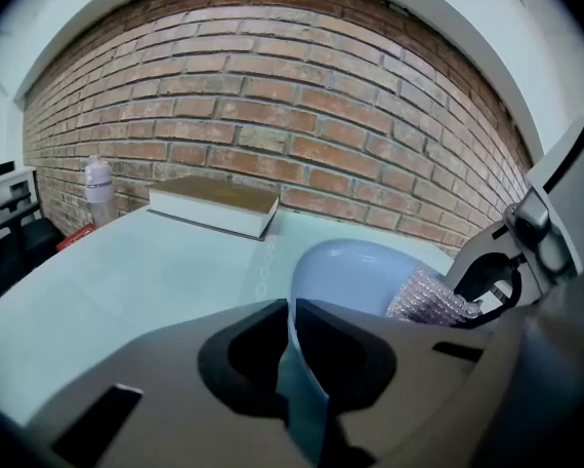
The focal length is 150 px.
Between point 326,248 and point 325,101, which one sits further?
point 325,101

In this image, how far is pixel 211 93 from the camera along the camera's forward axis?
255 mm

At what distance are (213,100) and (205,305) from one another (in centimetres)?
41.4

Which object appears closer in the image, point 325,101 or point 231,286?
point 231,286

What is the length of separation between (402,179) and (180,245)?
50.9cm

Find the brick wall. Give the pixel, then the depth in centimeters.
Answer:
(302, 99), 27.4 centimeters

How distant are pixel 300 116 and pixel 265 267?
1.068 feet

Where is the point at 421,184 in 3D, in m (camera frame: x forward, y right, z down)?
(0.365, 0.384, -0.141)

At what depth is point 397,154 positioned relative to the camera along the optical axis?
12.95 inches

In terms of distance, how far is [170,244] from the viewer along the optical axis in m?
0.17

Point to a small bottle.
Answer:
[98,185]

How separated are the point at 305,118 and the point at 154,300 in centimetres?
40.0

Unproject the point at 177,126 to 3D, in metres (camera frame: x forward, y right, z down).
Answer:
(0.281, -0.287, -0.264)

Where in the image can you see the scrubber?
(431, 299)

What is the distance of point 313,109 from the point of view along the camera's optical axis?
11.20 inches

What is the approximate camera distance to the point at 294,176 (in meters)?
0.35

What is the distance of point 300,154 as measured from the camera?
330 mm

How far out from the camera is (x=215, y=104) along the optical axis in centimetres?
26.8

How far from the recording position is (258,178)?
350 millimetres

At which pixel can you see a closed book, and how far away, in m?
[215,201], 0.209 m

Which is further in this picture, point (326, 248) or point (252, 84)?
point (252, 84)
